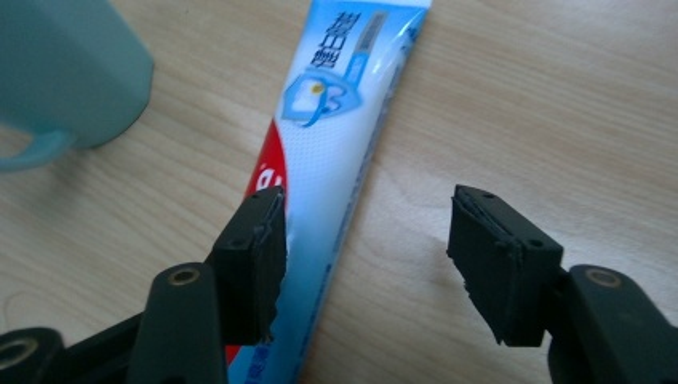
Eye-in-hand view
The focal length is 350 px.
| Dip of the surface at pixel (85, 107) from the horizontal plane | 86° |
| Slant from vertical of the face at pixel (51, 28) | 6° |
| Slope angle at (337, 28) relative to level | 6° |
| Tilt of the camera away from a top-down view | 22° |
